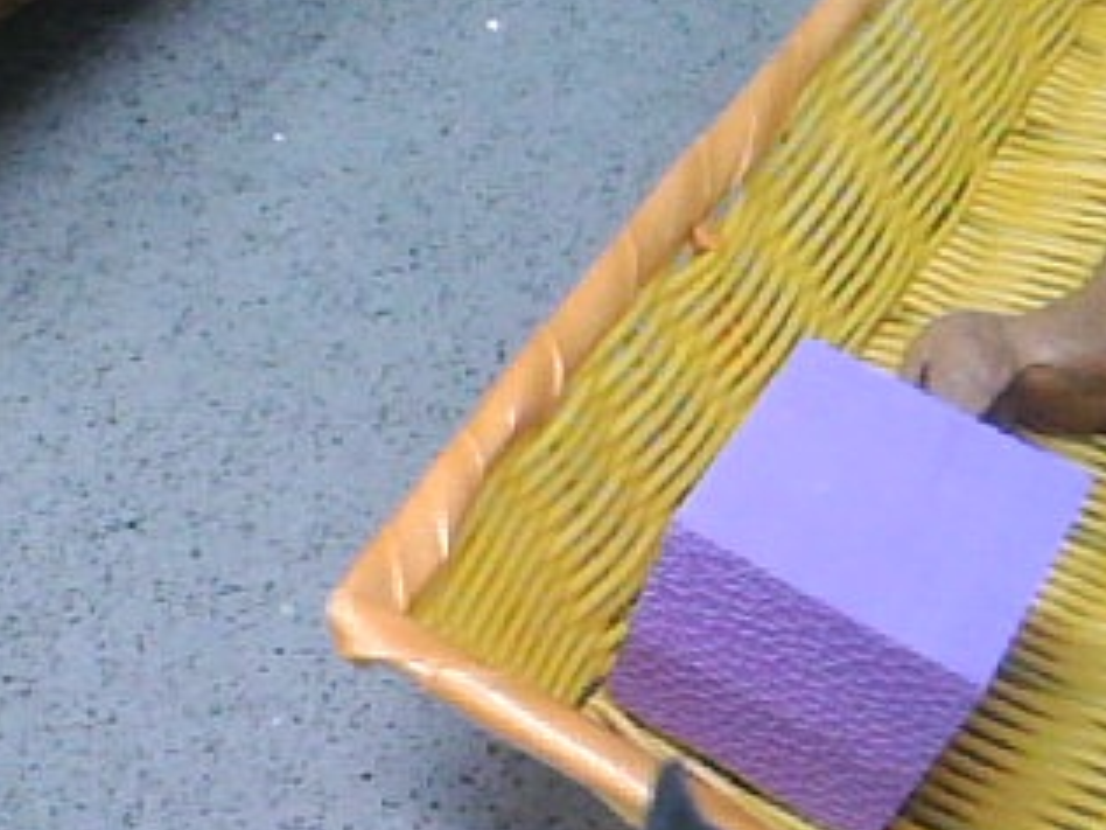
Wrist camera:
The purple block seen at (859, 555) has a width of 59 mm.
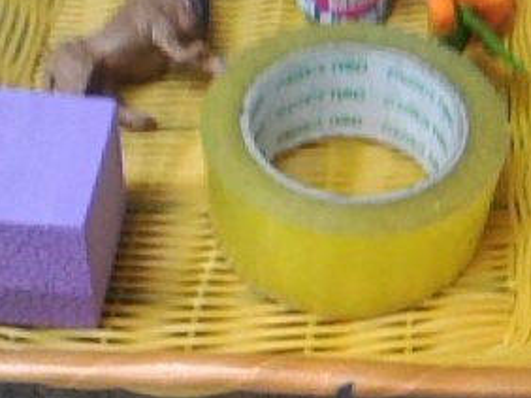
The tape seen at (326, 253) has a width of 105 mm.
